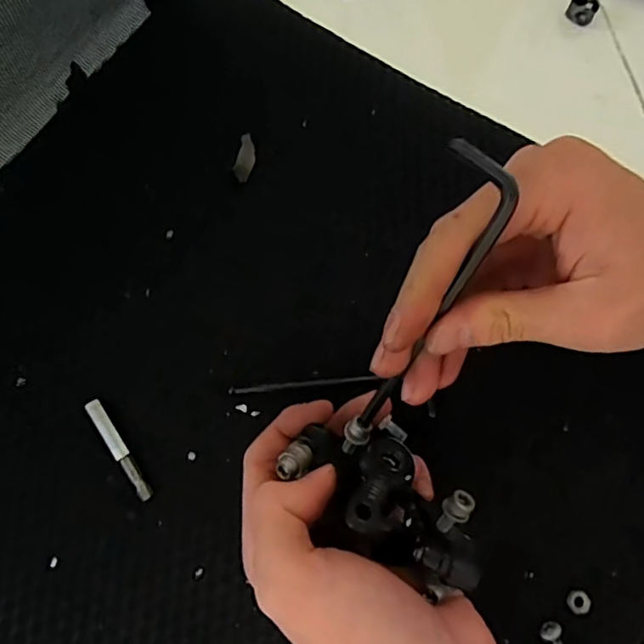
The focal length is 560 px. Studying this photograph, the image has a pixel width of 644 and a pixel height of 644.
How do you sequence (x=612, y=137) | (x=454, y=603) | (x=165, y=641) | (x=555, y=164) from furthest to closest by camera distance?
(x=612, y=137), (x=165, y=641), (x=454, y=603), (x=555, y=164)

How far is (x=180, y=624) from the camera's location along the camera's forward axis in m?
0.28

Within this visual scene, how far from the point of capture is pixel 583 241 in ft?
0.62

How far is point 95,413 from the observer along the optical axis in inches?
11.57

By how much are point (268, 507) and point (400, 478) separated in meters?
0.05

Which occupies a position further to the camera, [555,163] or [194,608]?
[194,608]

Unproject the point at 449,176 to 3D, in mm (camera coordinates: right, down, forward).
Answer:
(74, -85, 325)

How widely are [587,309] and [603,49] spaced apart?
0.90 meters

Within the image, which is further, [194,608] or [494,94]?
[494,94]

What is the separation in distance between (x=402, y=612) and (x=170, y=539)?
0.14 m

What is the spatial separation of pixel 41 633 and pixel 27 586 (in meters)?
0.02

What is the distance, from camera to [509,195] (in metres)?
0.17

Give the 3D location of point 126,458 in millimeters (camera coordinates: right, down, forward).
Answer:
(-102, 71, 290)

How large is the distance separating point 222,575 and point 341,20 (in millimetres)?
860

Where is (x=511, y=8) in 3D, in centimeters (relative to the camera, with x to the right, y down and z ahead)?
(30.5, -50.3, 89.7)

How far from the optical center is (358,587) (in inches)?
7.22

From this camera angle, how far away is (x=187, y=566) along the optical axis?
0.28 metres

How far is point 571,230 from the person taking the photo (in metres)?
0.19

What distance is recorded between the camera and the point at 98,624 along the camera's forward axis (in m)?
0.27

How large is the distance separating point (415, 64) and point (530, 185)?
32.05 inches

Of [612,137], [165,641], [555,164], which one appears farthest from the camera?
[612,137]

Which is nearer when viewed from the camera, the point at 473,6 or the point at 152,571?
the point at 152,571

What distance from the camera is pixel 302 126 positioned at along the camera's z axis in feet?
1.11
